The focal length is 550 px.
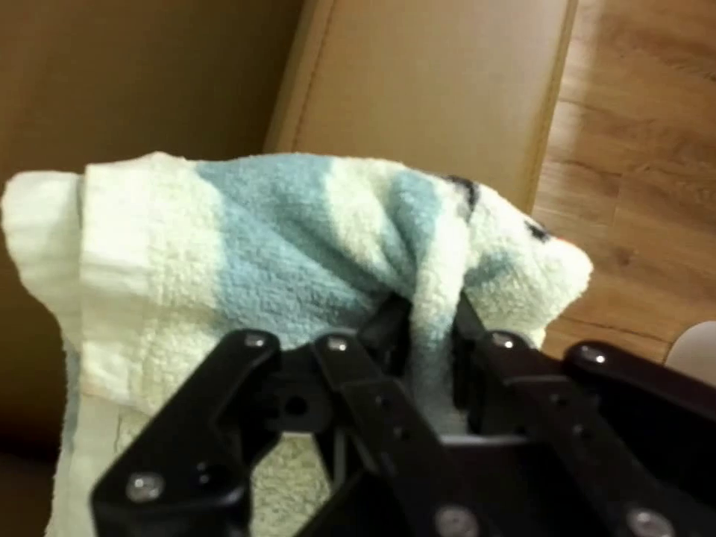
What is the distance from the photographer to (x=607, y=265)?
98.4 centimetres

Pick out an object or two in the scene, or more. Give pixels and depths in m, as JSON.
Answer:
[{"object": "towel", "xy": [285, 239], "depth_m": 0.149}]

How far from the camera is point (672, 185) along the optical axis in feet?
3.36

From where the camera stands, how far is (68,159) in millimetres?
382

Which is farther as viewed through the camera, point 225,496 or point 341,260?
point 341,260

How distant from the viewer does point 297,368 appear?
0.13 metres

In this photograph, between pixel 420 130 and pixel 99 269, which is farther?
pixel 420 130

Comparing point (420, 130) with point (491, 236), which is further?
point (420, 130)

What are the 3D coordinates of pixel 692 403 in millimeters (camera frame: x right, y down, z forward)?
(64, 26, 110)

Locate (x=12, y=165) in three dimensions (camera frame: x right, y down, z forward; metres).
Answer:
(-0.246, -0.073, 0.375)

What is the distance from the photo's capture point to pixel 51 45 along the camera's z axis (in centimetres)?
38.5

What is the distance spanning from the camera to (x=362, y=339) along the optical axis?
13.5 centimetres

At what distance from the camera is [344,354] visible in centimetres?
12.3

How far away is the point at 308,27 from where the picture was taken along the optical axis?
8.09 inches

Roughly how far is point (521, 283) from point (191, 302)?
0.09m

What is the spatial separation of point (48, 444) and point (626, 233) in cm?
94.2

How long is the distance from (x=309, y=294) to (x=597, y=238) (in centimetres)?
94.4

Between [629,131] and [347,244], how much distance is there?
1026 millimetres
